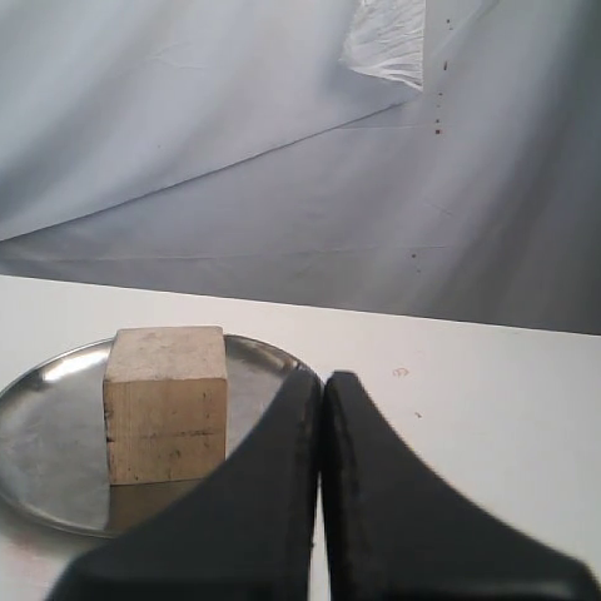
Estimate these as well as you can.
Query: Checking: how far is the pale tan wooden cube located at x=165, y=382 from my camera right now (m)? Digits only.
Result: 0.400
Query: In the real world, how wide is the pale tan wooden cube located at x=165, y=382 (m)? Digits only.
Result: 0.077
